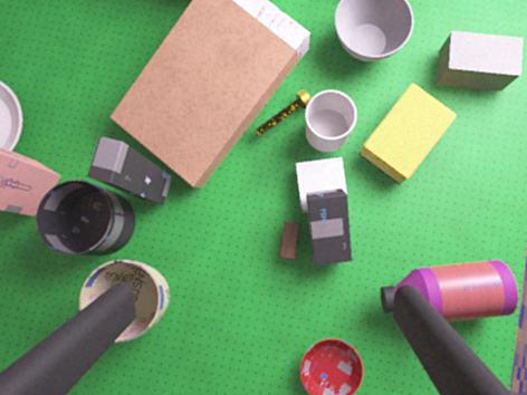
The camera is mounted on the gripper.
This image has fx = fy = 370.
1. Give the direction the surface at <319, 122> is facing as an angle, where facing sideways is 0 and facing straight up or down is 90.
90 deg
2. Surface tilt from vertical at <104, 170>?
90 deg
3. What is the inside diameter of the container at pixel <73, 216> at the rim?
81 millimeters
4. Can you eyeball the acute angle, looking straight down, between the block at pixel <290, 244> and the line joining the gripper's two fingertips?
82 deg
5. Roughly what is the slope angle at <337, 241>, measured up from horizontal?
25 deg
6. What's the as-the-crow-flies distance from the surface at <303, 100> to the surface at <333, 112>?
43 millimeters
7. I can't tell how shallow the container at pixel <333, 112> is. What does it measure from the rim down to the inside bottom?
48 millimeters
